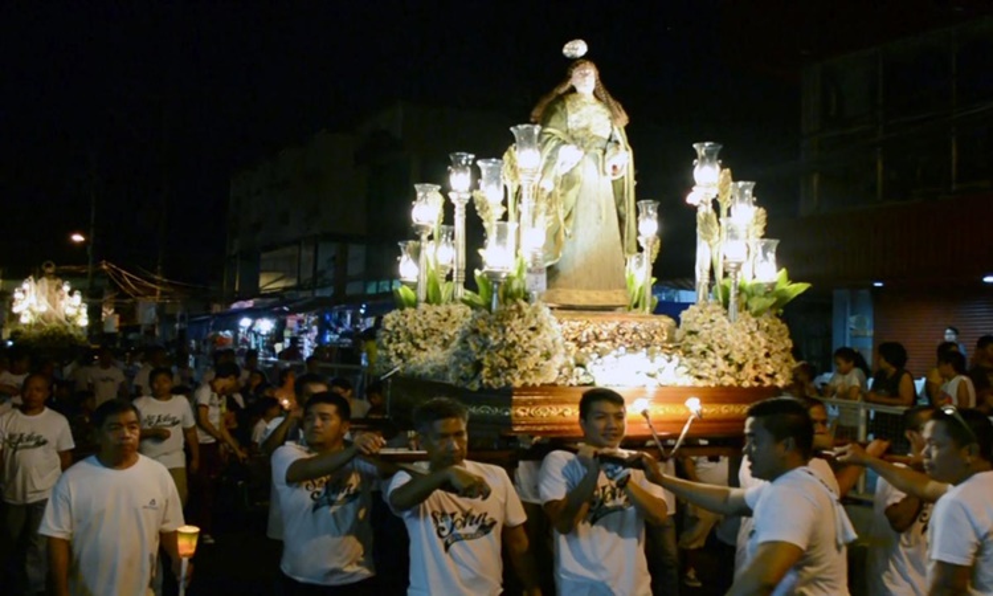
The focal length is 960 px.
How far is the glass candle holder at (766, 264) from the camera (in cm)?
734.8
